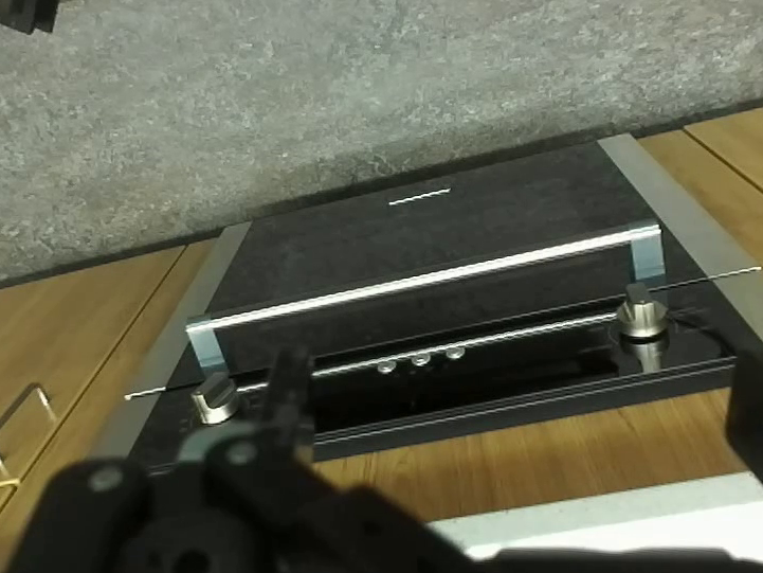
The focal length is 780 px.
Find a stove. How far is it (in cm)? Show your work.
Pixel: (518, 292)
Edges: (146, 359), (741, 248)
Apparent size = sqrt((741 - 146)^2 + (359 - 248)^2) = 605 px
Actual size: about 59.3 cm
Distance from the camera = focal length * actual size / apparent size = 780 * 59.3 / 605 = 76.5 cm
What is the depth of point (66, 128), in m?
1.317
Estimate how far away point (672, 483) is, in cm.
49.4
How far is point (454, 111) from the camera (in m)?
1.225
